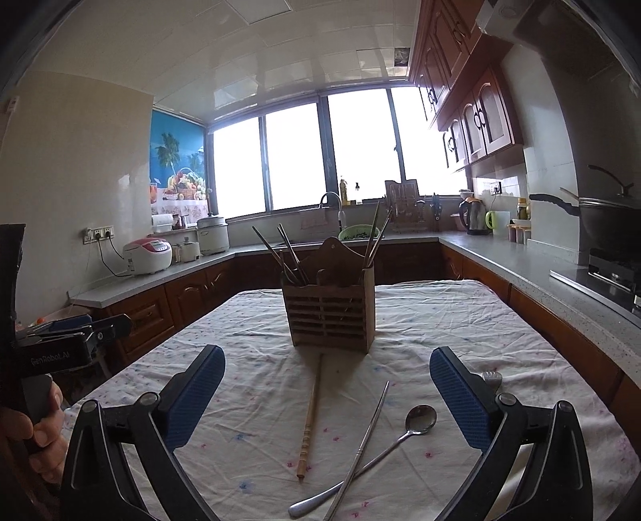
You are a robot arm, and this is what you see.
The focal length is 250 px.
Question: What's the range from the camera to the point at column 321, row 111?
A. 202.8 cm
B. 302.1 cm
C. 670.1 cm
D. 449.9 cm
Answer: A

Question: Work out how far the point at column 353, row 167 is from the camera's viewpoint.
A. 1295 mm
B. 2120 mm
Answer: B

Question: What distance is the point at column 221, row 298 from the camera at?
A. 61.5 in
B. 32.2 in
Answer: A

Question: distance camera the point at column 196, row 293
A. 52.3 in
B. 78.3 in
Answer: A

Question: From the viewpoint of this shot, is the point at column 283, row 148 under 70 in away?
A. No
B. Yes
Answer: A

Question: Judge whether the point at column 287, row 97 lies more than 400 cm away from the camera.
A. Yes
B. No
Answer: B

